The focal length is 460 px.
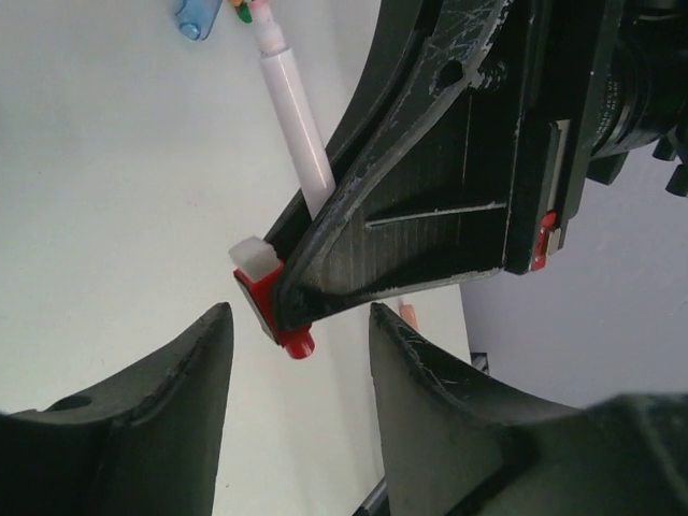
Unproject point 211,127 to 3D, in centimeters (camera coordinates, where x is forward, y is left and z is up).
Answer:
(25.4, 7.5, 7.3)

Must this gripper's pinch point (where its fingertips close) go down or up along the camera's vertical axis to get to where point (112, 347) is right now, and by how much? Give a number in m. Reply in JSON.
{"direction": "down", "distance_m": 0.020}

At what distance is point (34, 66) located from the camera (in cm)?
17.2

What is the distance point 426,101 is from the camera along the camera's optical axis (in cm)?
12.9

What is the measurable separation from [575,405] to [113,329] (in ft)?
2.028

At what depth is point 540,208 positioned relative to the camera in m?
0.147

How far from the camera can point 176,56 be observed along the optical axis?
23.8 centimetres

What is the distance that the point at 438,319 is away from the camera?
53.1 cm

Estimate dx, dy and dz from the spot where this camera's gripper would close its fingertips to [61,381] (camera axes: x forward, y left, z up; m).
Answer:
(0.019, 0.094, -0.029)

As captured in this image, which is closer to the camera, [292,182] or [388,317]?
[388,317]

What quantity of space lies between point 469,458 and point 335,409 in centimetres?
28.9

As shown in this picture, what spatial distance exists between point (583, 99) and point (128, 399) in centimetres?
14.1

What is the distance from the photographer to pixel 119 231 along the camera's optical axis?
0.197 m

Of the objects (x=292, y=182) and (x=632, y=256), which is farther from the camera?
(x=632, y=256)

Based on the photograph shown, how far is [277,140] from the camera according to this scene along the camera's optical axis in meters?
0.308

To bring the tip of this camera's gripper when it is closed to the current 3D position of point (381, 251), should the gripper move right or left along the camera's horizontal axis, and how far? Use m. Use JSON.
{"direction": "right", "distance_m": 0.025}

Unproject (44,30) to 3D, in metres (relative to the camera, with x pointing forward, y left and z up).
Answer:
(0.177, 0.122, 0.093)

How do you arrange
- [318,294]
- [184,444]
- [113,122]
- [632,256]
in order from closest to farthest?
[184,444]
[318,294]
[113,122]
[632,256]

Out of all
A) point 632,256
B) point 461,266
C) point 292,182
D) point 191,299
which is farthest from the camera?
point 632,256

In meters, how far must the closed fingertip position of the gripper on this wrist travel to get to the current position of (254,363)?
0.127

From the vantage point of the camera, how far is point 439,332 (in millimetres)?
530

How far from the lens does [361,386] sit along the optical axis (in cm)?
36.6

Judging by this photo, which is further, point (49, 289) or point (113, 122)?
point (113, 122)

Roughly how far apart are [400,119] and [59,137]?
14.0 cm

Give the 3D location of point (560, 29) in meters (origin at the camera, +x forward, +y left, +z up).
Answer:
(0.139, -0.063, 0.066)

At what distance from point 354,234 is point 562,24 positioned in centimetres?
8.6

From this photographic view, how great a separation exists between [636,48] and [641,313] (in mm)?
494
